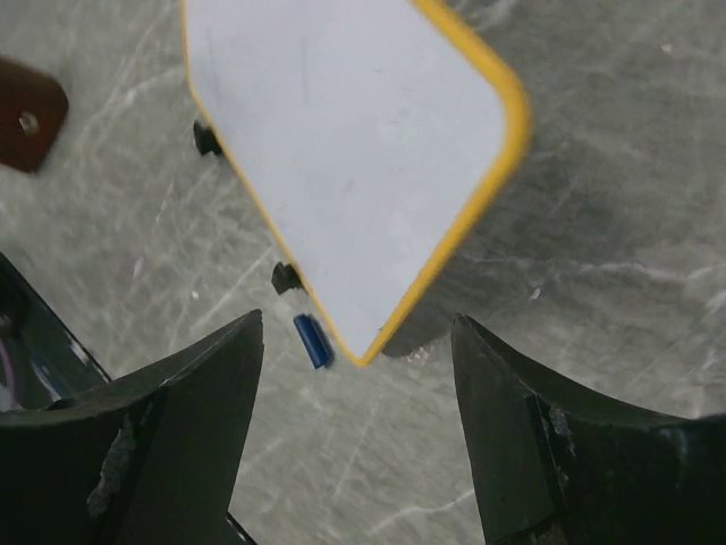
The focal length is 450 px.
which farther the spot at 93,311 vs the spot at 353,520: the spot at 93,311
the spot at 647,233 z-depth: 24.4 cm
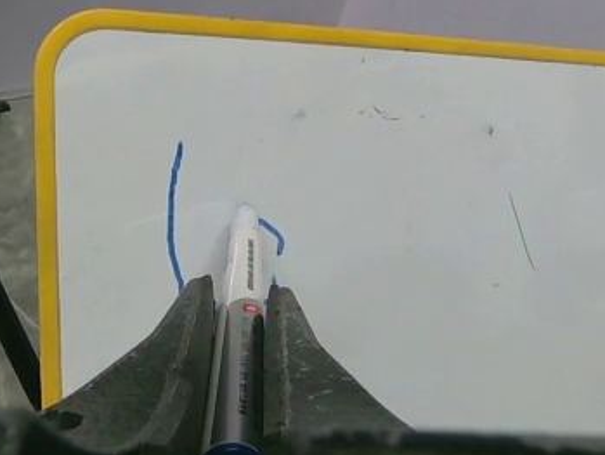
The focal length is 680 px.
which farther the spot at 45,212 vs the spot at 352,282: the spot at 352,282
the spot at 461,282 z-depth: 25.3 cm
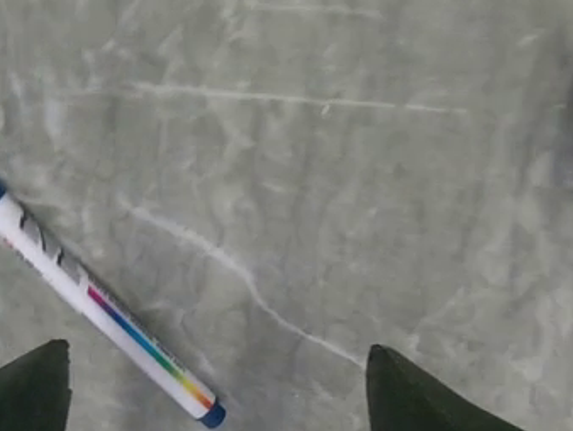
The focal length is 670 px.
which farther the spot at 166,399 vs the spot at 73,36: the spot at 166,399
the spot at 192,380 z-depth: 21.6 cm
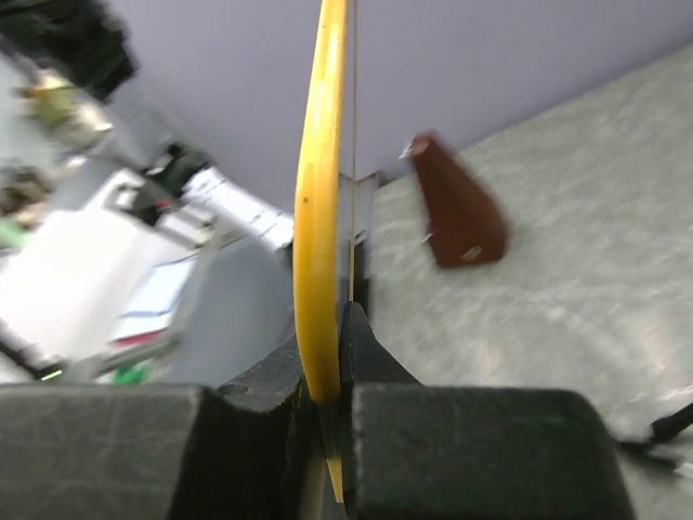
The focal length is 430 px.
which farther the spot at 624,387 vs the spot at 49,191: the spot at 49,191
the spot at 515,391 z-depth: 3.4 cm
